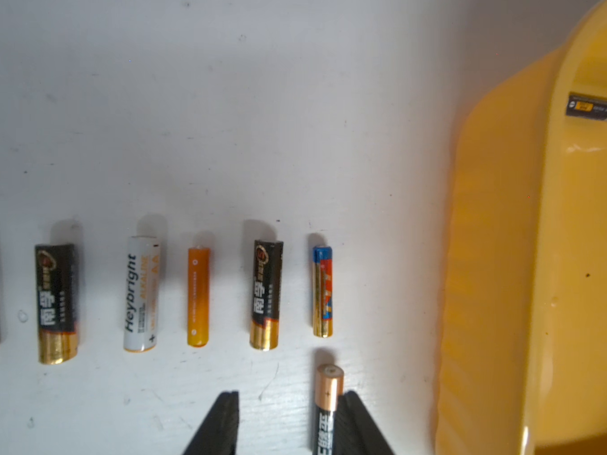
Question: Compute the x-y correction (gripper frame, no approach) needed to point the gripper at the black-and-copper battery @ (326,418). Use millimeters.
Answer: The gripper should go 18 millimeters to the right and 56 millimeters down.

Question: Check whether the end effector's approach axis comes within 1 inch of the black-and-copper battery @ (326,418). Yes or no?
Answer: no

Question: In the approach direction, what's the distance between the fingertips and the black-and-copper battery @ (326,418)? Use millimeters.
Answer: 32 millimeters in the pointing direction.

